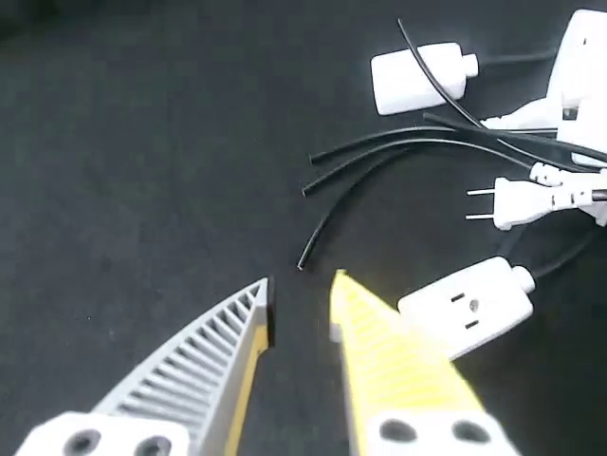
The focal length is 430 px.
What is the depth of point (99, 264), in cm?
25.4
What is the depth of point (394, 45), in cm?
25.7
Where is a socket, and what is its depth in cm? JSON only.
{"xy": [466, 302], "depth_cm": 17.3}
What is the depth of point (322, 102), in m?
0.255
